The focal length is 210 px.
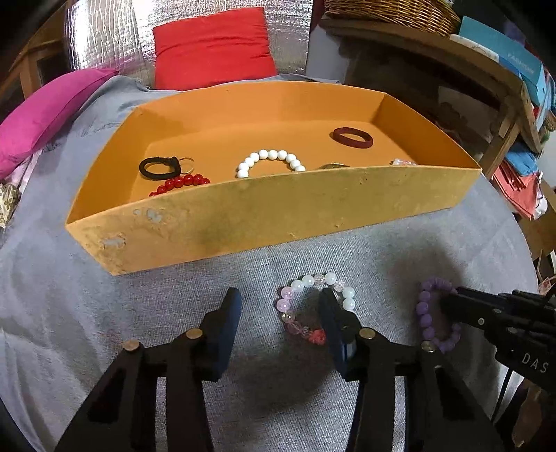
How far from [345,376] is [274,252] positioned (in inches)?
3.74

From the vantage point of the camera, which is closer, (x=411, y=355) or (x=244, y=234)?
(x=411, y=355)

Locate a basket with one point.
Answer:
(392, 13)

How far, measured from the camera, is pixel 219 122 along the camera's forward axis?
0.24m

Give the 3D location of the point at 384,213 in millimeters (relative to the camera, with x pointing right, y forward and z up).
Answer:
(84, 154, 20)

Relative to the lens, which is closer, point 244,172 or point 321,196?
point 321,196

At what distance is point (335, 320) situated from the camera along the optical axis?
3.50 inches

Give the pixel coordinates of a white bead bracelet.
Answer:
(269,161)

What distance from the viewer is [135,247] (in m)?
0.11

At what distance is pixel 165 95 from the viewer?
0.38 m

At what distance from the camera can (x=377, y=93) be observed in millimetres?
249

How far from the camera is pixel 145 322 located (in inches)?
4.47

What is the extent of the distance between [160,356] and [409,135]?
0.35 m

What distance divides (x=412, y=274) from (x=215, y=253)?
0.15m

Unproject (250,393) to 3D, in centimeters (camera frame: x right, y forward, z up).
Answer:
(-1.5, 9.4, -8.5)

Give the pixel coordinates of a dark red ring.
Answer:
(353, 137)

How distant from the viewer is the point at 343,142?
230 millimetres

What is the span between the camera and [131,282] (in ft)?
0.42

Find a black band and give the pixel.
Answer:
(158, 168)

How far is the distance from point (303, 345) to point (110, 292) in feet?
0.47

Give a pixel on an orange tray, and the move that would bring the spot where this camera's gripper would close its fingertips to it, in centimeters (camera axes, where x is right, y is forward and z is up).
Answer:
(263, 218), offset (-0.8, -0.8, 4.6)

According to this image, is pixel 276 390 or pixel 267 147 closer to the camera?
pixel 276 390

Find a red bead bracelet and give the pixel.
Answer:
(179, 184)
